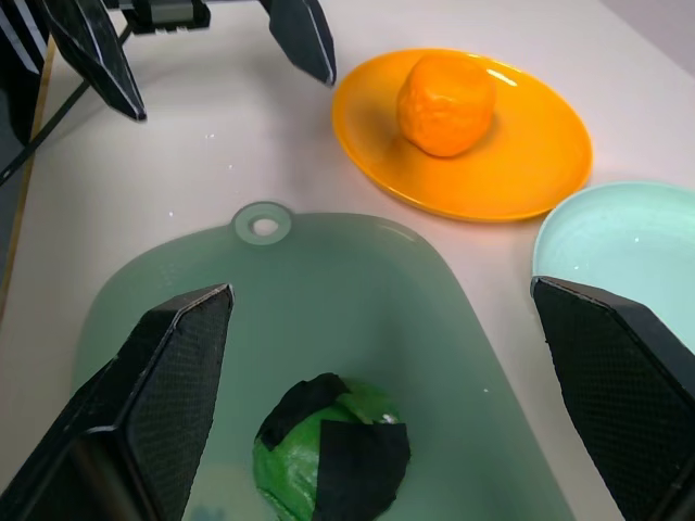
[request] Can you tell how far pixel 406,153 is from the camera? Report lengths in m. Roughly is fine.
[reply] about 0.32 meters
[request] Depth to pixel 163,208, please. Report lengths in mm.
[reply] about 276 millimeters
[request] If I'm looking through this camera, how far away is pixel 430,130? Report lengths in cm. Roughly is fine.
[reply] about 30 centimeters
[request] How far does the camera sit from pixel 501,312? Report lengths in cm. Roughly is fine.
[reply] about 25 centimeters
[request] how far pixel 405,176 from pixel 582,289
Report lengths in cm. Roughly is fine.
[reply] about 22 centimeters
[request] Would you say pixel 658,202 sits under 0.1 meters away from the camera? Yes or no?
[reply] no
